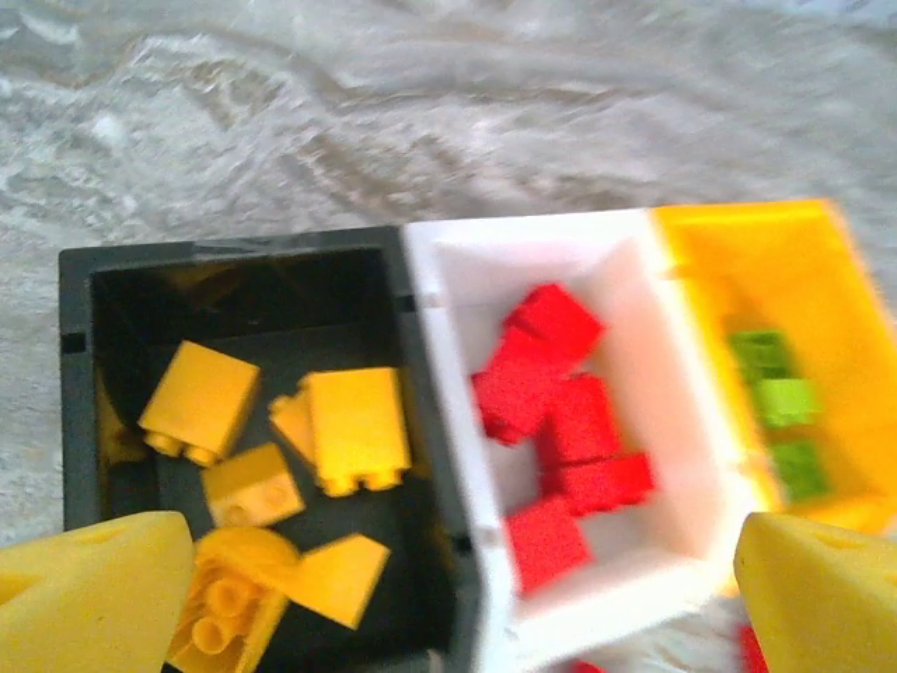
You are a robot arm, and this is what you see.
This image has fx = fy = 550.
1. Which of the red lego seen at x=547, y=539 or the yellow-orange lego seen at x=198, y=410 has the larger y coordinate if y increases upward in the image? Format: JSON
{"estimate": "the yellow-orange lego"}
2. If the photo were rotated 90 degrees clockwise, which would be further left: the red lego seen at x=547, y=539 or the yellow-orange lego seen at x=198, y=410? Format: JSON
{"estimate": "the red lego"}
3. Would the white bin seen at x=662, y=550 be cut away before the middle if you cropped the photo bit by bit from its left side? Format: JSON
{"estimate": "no"}
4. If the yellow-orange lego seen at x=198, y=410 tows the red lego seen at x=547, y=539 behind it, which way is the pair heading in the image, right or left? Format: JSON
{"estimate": "left"}
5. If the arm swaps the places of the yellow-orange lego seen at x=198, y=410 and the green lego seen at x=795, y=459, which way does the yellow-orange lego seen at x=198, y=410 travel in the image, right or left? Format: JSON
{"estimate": "right"}
